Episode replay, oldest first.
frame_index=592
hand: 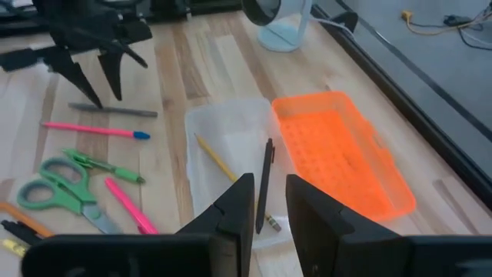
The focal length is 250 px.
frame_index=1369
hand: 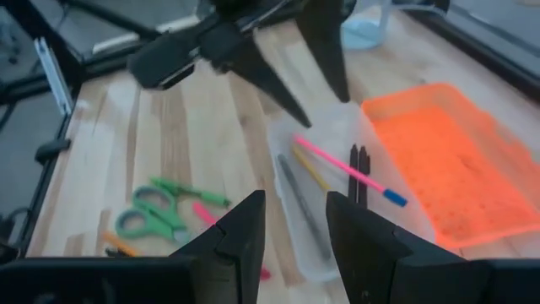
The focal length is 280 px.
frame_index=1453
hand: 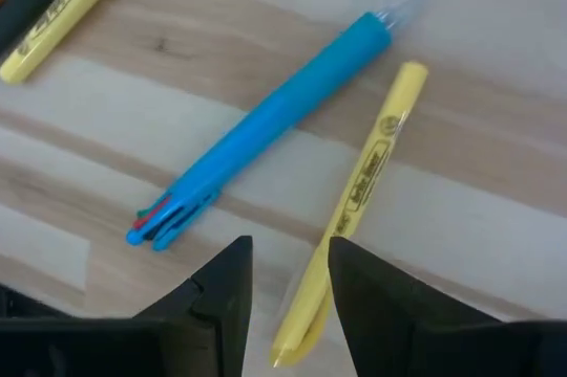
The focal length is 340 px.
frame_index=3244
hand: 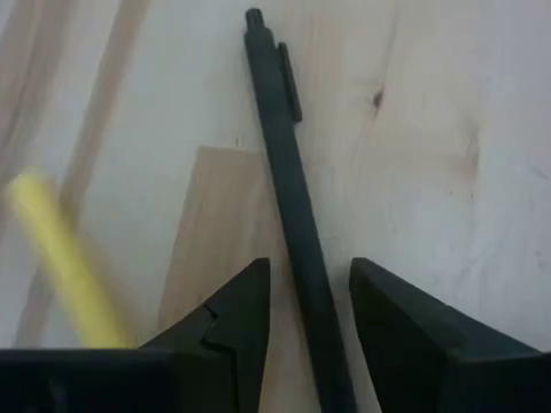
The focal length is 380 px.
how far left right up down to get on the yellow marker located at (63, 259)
Left: 75 mm, up: 2 mm.
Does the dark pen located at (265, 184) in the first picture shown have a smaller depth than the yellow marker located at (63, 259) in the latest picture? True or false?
False.
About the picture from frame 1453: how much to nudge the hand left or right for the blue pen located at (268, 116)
Left: 7 mm.
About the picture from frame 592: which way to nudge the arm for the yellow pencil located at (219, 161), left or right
Left.
